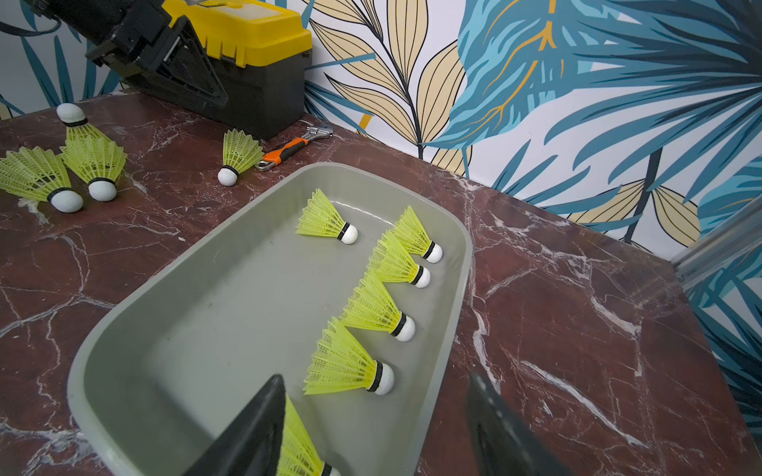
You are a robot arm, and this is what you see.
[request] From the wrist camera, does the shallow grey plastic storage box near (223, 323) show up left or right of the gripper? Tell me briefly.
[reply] Left.
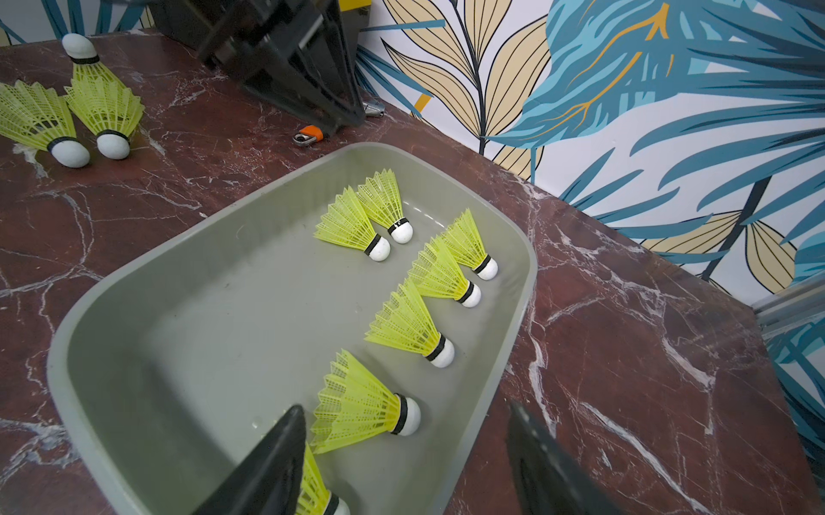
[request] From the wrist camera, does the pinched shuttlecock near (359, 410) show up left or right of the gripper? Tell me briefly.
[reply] Left.
